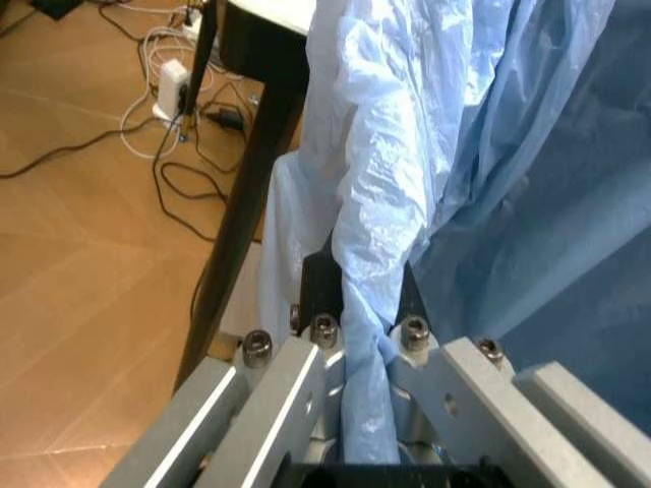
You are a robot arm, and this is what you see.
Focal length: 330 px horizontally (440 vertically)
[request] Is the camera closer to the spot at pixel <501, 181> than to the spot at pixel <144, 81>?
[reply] Yes
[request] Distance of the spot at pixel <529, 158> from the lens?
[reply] 174mm
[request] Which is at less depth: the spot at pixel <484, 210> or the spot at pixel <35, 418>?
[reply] The spot at pixel <484, 210>
